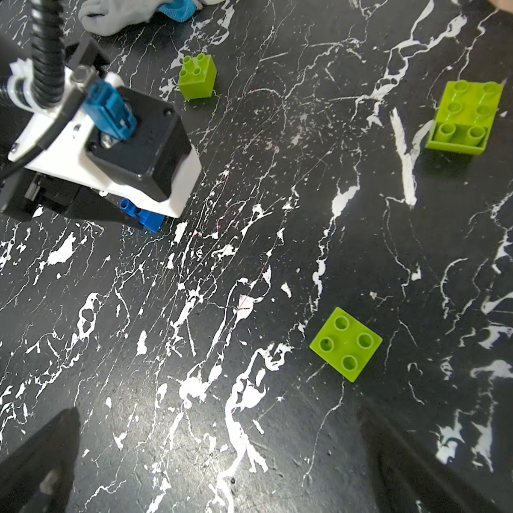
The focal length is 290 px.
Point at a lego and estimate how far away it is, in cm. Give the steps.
Location: (197, 75)
Edges: (179, 73), (214, 81)
Span in the image = √((214 − 179)² + (81 − 73)²) = 36 px
True span ≈ 3.8 cm
Distance = focal length × true span / span in the image = 290 × 3.8 / 36 = 30.6 cm
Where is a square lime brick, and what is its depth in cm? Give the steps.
Location: (346, 343)
Edges: (330, 364), (360, 323)
Span in the image = √((360 − 330)² + (364 − 323)²) = 51 px
True span ≈ 3.1 cm
Distance = focal length × true span / span in the image = 290 × 3.1 / 51 = 17.6 cm
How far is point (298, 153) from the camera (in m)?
0.253
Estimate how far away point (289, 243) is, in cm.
23.4
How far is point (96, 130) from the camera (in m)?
0.113
